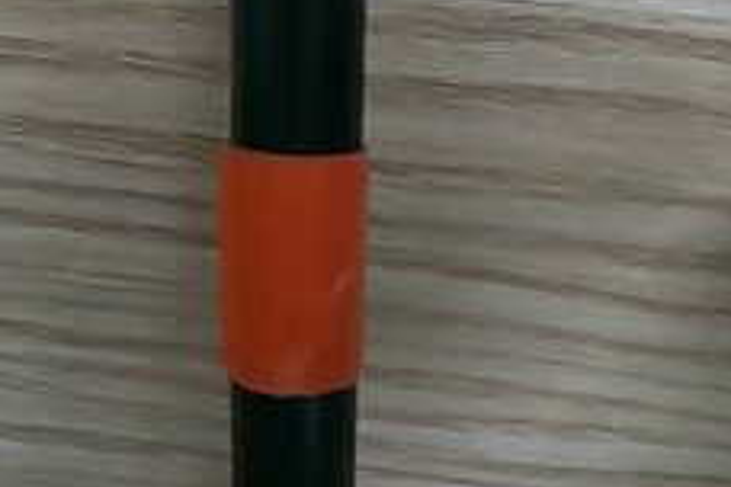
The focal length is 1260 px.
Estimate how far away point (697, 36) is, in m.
0.131
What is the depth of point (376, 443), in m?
0.147
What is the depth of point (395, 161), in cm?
13.5
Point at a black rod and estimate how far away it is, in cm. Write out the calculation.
Position in the image: (293, 213)
Endpoints: (226, 187), (363, 189)
Span in the image = sqrt((363 - 226)**2 + (189 - 187)**2) = 137 px
True span ~ 1.2 cm
Depth = focal length * true span / span in the image = 1260 * 1.2 / 137 = 11.0 cm
